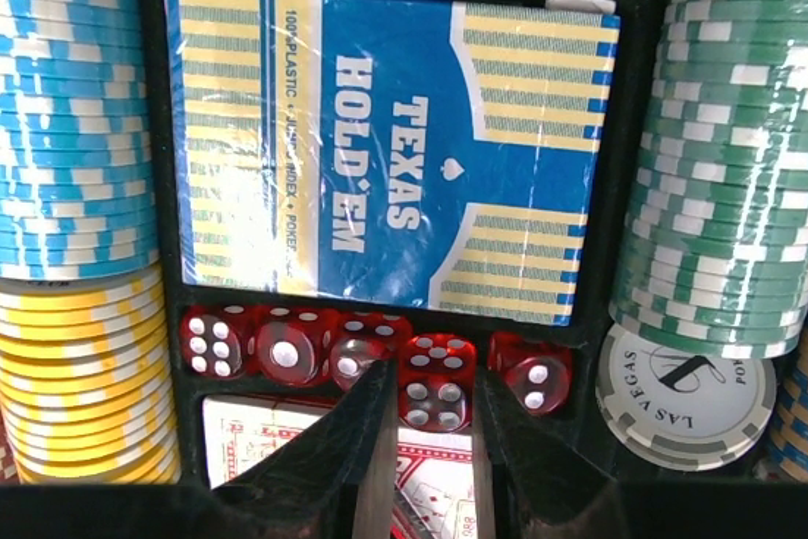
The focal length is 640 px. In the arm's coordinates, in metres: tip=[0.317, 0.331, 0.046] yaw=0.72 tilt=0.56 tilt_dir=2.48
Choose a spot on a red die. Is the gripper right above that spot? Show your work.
Red die: at (531, 363)
Spot straight below the gripper: (433, 382)
Error right in the picture ≈ 0.022 m
Error up in the picture ≈ 0.004 m
Picture right, in the arm's axes = (cos(yaw), sin(yaw)) = (cos(0.72), sin(0.72)) = (0.752, 0.659)
Picture up, in the arm's axes = (-sin(yaw), cos(yaw)) = (-0.659, 0.752)
Move = error right · picture right + error up · picture up = 0.022 · (0.752, 0.659) + 0.004 · (-0.659, 0.752) = (0.014, 0.018) m
New position = tip + move = (0.317, 0.331) + (0.014, 0.018) = (0.331, 0.349) m
Length of the move = √(0.014² + 0.018²) = 0.023 m
Lined up (within 0.02 m)? 0.023 ≥ 0.02, so no
